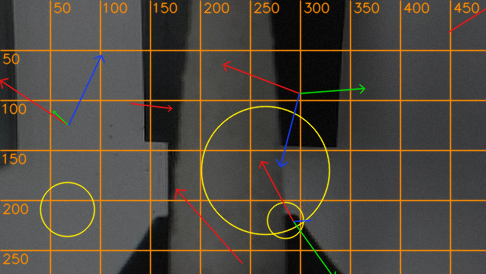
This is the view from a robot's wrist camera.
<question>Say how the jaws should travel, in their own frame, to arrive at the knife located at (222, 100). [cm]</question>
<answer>Left 0.1 centimetres, then up 3.8 centimetres, then back 0.9 centimetres</answer>
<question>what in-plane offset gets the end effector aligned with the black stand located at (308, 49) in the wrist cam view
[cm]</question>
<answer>Right 3.4 centimetres, then up 0.6 centimetres</answer>
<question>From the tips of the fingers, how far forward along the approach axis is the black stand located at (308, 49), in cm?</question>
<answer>About 13.2 centimetres</answer>
